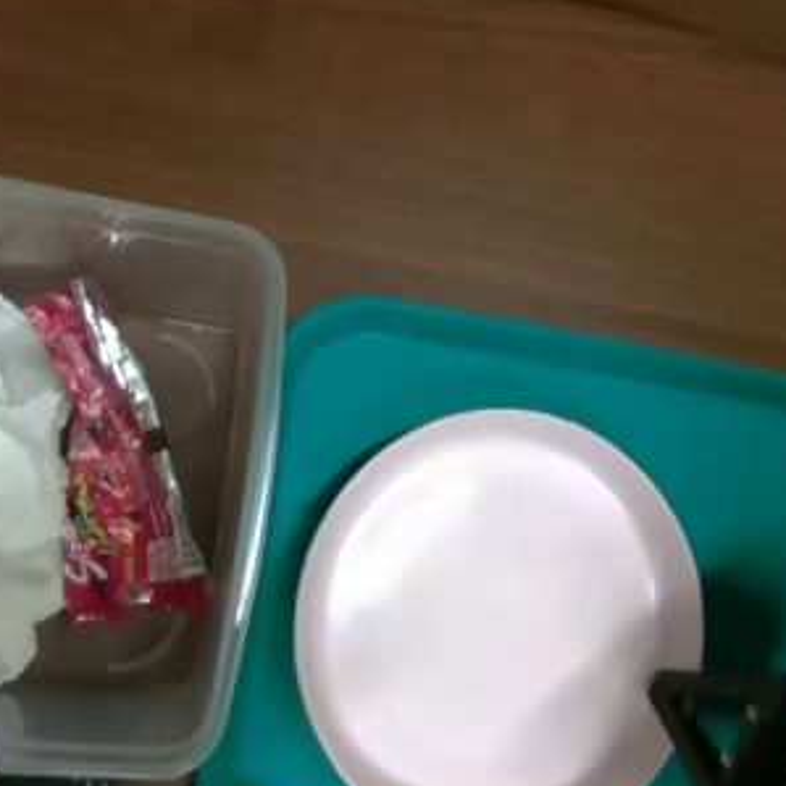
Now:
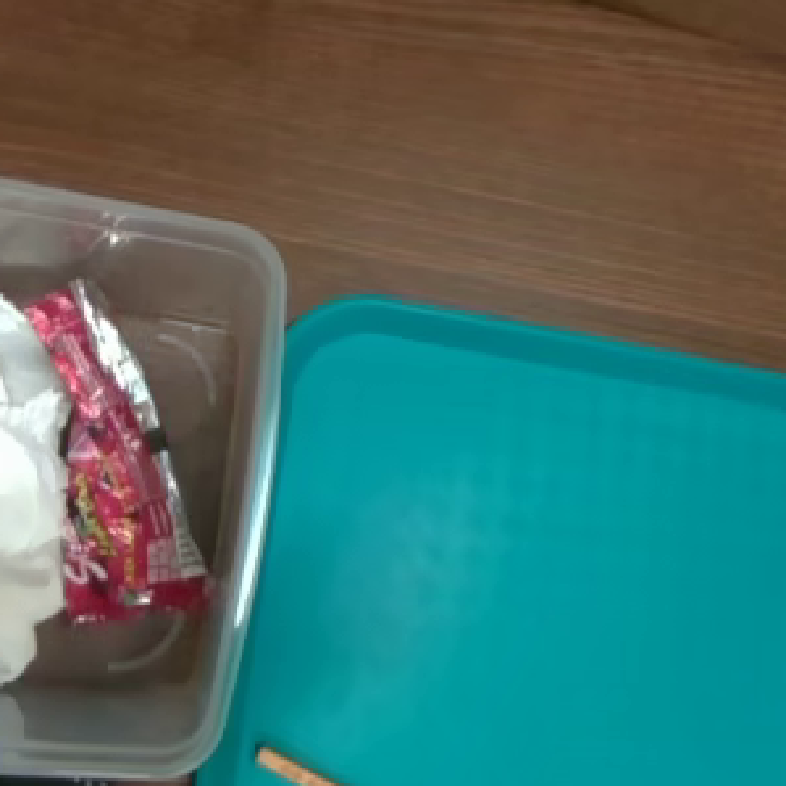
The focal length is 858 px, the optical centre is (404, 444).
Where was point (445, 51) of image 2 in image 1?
[445, 51]
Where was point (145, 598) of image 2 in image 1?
[146, 597]
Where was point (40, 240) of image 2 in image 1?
[41, 239]
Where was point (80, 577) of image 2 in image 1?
[80, 576]
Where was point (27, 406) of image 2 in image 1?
[27, 405]
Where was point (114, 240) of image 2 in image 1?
[114, 239]
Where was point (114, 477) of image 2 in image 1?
[114, 476]
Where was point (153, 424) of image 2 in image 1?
[153, 423]
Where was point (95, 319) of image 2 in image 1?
[96, 318]
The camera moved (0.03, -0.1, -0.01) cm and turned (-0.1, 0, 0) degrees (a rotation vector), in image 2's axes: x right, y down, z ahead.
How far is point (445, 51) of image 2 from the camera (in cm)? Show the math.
In image 1: (445, 51)
Lens distortion: small
Corrected for the turn = (445, 51) rotated by (0.1, 0, 0) degrees = (445, 49)
Shift in y = 49 - 51 = -2 px, too small to triangulate
Depth ≈ 43.2 cm
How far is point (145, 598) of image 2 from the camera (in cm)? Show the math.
In image 1: (146, 597)
Lens distortion: small
Corrected for the turn = (146, 597) rotated by (0.1, 0, 0) degrees = (146, 595)
Shift in y = 595 - 598 = -3 px, too small to triangulate
Depth ≈ 35.0 cm
